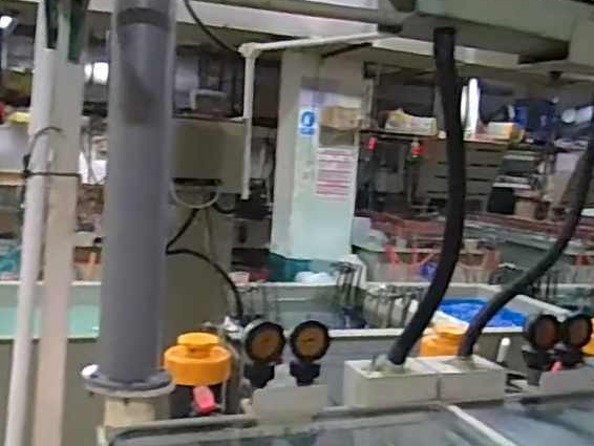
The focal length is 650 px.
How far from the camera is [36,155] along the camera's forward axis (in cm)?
98.6

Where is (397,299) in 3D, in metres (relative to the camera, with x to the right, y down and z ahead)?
(0.452, 0.346, 2.931)

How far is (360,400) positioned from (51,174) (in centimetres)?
69.6

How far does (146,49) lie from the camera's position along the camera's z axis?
1.123 m

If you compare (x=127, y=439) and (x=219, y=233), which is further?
(x=219, y=233)

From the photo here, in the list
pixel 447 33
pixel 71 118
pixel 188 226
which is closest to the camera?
pixel 71 118

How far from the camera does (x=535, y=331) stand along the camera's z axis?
4.642 feet

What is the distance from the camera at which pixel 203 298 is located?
2330mm

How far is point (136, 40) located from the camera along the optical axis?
111.6cm

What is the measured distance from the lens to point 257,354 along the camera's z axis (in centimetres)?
115.9

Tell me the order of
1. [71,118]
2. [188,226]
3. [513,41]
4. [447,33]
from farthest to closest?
[188,226] → [513,41] → [447,33] → [71,118]

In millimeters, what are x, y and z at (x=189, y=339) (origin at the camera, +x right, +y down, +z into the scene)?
(-228, 247, 1370)

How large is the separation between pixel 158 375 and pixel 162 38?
0.600 m

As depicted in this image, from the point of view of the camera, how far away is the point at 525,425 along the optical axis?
3.896 ft

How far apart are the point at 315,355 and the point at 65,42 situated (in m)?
0.679

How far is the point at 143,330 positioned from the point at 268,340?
223mm

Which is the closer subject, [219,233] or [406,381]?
[406,381]

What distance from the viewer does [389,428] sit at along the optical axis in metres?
1.211

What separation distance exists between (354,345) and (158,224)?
956mm

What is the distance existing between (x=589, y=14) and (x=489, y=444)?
0.784 m

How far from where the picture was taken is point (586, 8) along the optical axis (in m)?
1.185

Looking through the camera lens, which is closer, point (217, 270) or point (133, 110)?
point (133, 110)

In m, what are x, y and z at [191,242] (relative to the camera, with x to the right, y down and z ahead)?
(-0.362, 0.069, 2.223)
